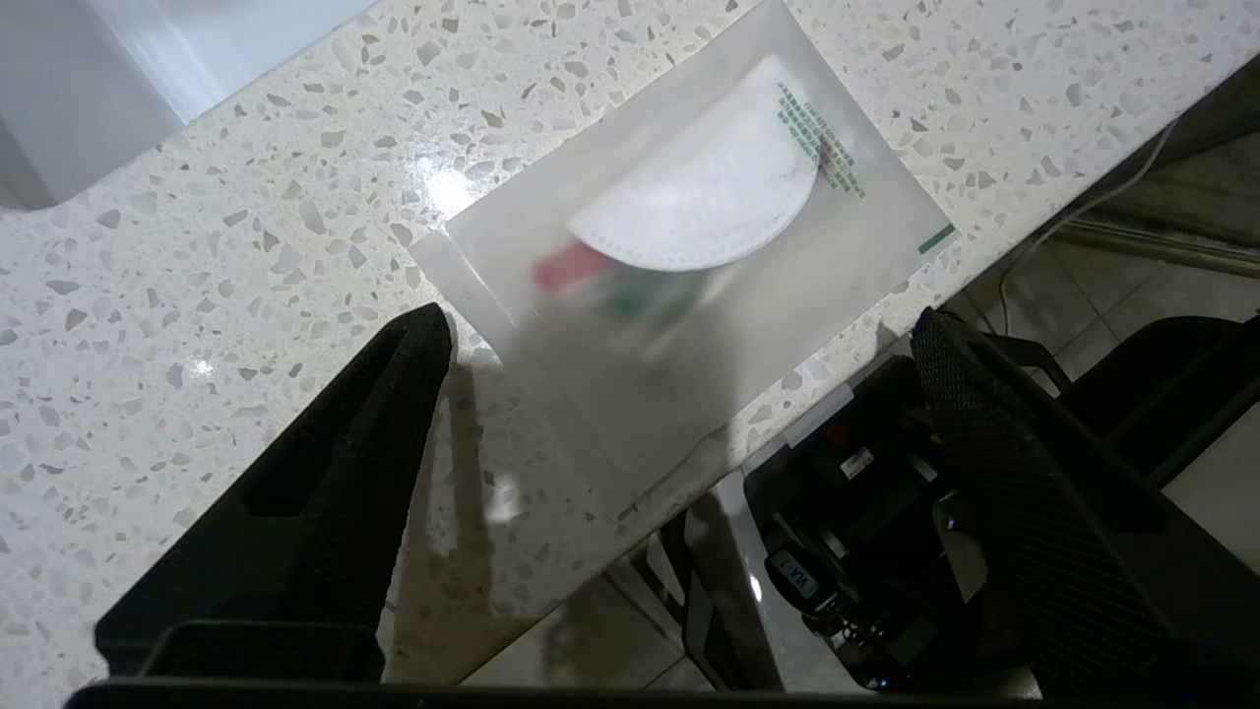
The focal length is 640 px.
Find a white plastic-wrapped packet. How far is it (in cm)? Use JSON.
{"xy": [680, 252], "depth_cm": 14.0}
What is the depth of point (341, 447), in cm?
9.7
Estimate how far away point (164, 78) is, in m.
0.25
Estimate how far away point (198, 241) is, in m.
0.13
